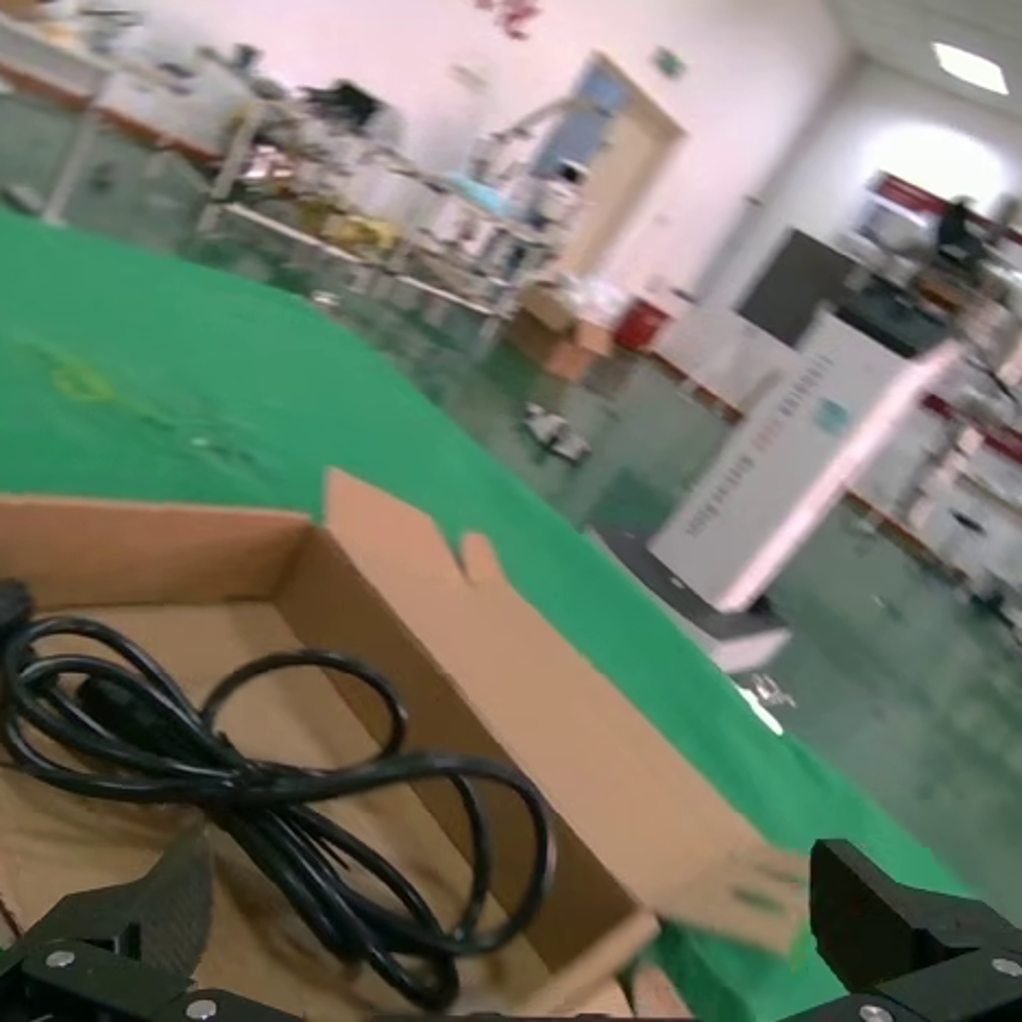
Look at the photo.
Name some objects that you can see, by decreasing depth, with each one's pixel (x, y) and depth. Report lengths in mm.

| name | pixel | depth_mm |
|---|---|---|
| red bin | [639, 325] | 6669 |
| brown door | [641, 138] | 6176 |
| ceiling light | [983, 73] | 5756 |
| brown cardboard box | [565, 345] | 5573 |
| white robot pedestal | [859, 373] | 2190 |

